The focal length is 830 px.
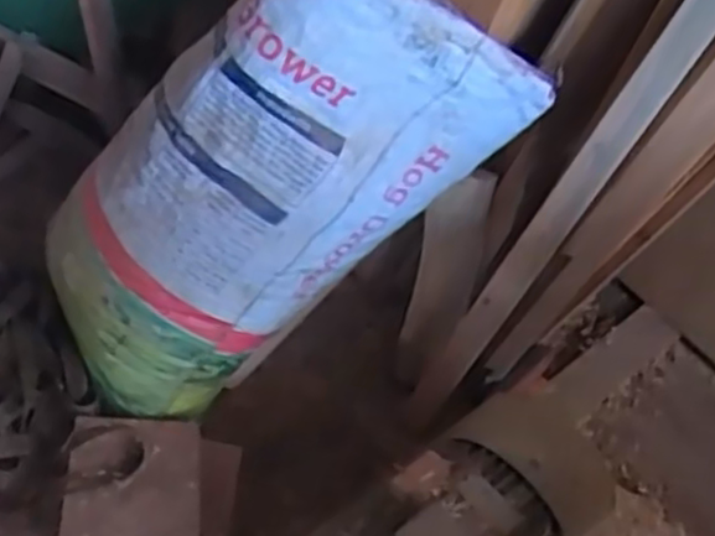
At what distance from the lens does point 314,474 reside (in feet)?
4.75

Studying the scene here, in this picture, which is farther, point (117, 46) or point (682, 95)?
point (117, 46)

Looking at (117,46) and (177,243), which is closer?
(177,243)

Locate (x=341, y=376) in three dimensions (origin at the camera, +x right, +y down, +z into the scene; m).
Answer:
(-0.035, 0.202, 1.560)

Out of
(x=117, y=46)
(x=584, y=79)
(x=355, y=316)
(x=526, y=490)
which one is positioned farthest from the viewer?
(x=355, y=316)

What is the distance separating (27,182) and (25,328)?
1.411 ft

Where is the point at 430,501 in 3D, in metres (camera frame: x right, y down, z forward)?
(0.086, 0.291, 1.063)

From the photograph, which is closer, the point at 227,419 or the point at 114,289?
the point at 114,289

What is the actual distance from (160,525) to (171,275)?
0.37m

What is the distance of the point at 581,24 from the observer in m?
1.22

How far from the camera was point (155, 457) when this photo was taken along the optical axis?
1252 millimetres

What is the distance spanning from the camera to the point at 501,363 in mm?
1504

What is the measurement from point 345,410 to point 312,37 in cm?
76.3

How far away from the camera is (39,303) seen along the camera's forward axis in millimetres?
1439

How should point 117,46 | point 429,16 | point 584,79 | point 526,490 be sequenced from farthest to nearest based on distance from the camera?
point 117,46, point 584,79, point 526,490, point 429,16

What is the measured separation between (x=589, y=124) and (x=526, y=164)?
132 millimetres

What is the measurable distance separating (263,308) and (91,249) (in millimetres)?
283

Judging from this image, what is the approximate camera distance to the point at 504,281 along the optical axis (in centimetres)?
134.6

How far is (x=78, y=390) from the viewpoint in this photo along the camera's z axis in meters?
1.35

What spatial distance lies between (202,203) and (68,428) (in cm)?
46.7

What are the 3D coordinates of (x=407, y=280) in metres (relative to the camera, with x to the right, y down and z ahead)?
(0.086, 0.023, 1.581)

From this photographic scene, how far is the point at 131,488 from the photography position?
1.22 meters

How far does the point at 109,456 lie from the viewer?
1.26 m
